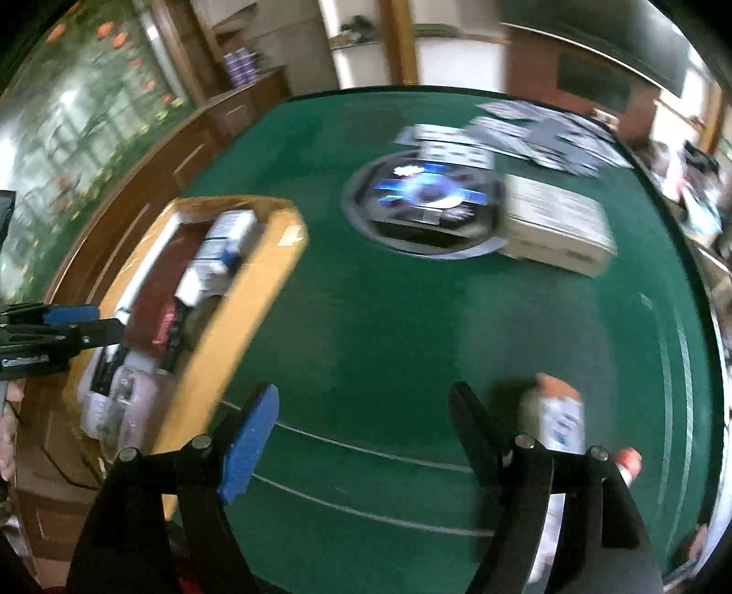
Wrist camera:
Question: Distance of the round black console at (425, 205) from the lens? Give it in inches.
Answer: I'd say 10.8 inches.

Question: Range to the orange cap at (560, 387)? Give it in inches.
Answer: That's 6.0 inches.

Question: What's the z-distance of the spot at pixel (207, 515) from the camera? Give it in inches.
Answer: That's 1.8 inches.

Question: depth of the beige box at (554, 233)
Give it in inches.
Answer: About 7.2 inches from the camera.

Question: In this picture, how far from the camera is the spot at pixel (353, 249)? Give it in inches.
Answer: 10.2 inches from the camera.

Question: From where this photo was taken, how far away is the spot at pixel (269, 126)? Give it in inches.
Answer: The spot at pixel (269, 126) sits about 18.8 inches away.

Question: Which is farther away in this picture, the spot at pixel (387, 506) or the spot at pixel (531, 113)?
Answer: The spot at pixel (531, 113), by depth.

